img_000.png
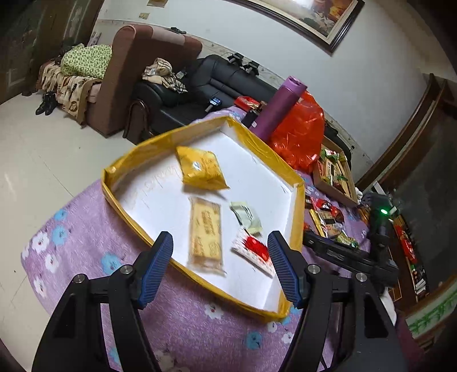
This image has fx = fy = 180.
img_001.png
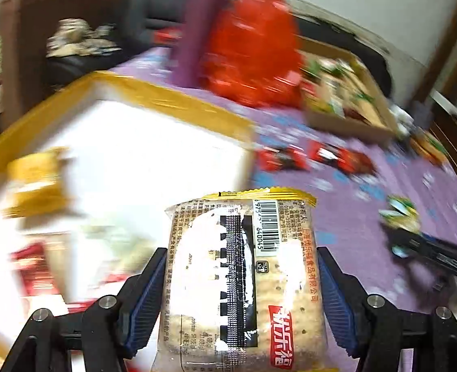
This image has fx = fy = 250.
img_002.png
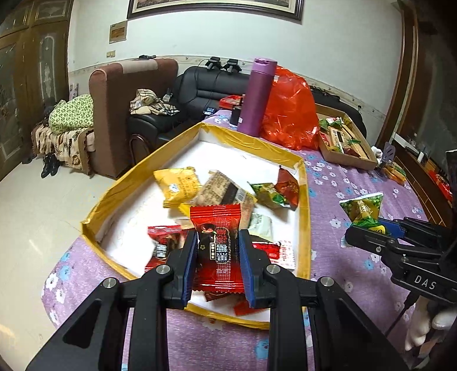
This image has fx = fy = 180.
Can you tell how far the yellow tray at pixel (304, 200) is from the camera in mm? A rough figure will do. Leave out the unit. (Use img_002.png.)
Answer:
250
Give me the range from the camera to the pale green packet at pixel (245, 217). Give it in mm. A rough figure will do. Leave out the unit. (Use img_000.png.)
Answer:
240
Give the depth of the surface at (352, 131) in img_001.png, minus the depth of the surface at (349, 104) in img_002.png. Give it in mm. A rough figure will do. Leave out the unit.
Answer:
-1039
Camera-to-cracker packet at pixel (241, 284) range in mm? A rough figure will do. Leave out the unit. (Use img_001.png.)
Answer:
90
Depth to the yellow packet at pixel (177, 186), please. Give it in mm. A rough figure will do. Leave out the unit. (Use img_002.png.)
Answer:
217
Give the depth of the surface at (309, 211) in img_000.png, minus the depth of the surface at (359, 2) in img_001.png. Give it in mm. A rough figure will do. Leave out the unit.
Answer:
-822
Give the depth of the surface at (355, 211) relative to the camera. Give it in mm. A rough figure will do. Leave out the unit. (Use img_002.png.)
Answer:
142
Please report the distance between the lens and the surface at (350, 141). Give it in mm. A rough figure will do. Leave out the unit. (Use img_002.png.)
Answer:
495
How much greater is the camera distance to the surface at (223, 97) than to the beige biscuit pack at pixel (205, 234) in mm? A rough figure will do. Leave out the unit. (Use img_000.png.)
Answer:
1221
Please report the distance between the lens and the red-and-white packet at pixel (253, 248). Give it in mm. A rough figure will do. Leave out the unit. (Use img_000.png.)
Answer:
202
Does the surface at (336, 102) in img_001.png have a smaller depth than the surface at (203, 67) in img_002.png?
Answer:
yes
